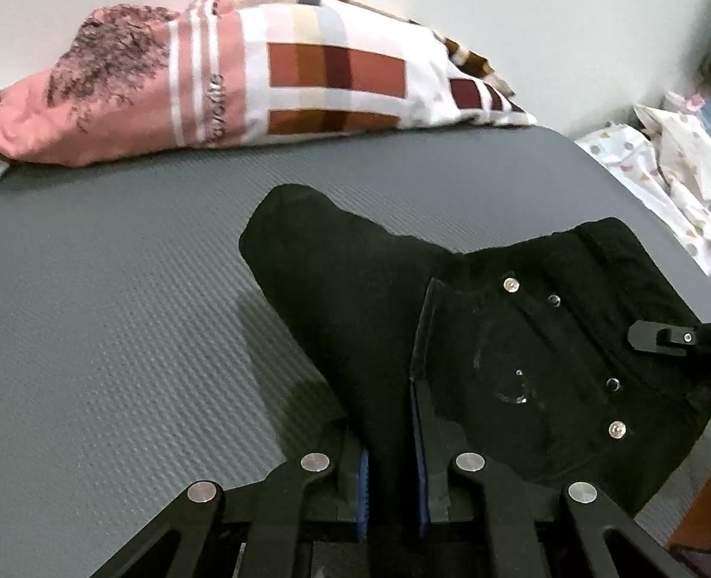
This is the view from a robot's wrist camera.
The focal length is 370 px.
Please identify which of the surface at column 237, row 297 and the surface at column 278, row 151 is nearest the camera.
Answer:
the surface at column 237, row 297
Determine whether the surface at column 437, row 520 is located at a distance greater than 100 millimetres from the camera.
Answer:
no
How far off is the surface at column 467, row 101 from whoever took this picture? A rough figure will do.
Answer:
around 456 millimetres
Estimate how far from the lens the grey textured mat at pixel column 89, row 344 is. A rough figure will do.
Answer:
around 189 millimetres
